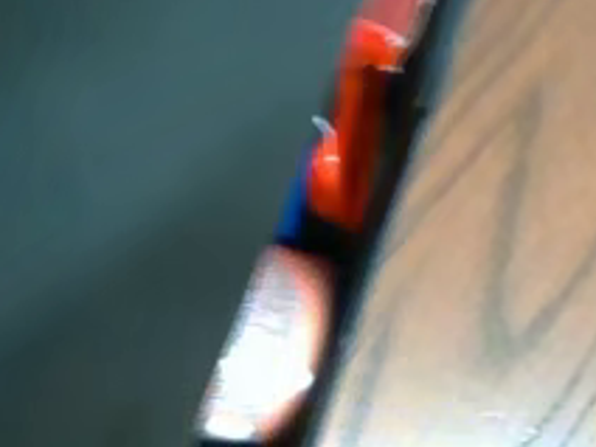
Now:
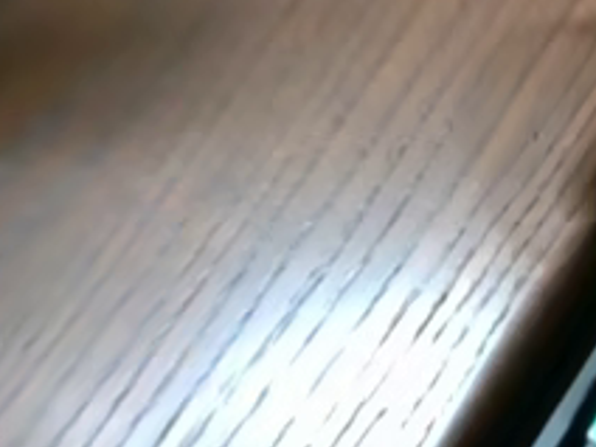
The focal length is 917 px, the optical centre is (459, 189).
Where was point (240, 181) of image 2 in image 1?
out of view
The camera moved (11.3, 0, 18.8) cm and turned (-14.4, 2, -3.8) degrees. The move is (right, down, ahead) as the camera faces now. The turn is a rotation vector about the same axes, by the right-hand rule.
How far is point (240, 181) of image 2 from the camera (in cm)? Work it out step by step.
Same point in image 1: out of view, so can't triangulate
Depth by eye ≈ 20.0 cm
